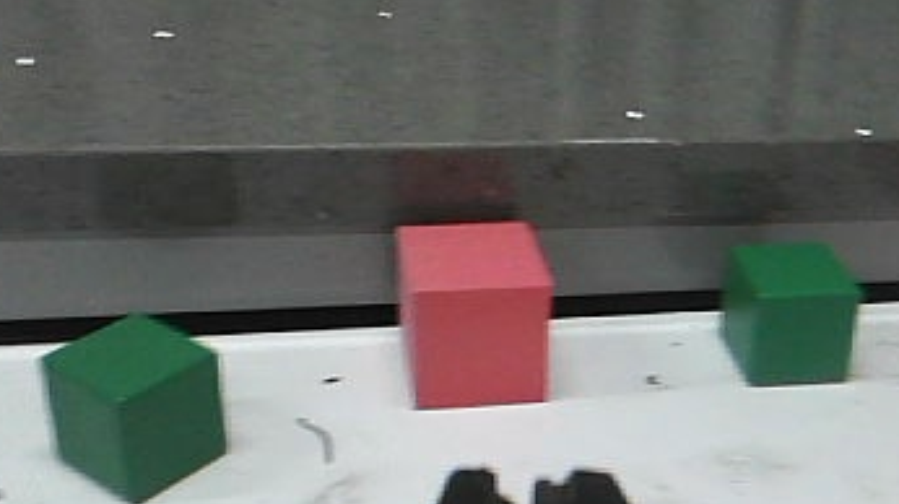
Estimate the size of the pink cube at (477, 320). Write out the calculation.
Actual size ~ 8.1 cm
Edge pixels: (472, 223), (482, 402)
Size in the image = sqrt((482 - 472)**2 + (402 - 223)**2) = 179 px
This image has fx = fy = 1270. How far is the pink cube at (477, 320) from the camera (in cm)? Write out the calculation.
Distance = focal length * actual size / size in the image = 1270 * 8.1 / 179 = 57.5 cm
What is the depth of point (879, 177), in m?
0.620
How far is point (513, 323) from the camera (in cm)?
54.0
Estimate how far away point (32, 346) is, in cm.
58.0
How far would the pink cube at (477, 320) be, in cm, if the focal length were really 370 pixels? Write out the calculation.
Distance = focal length * actual size / size in the image = 370 * 8.1 / 179 = 16.7 cm
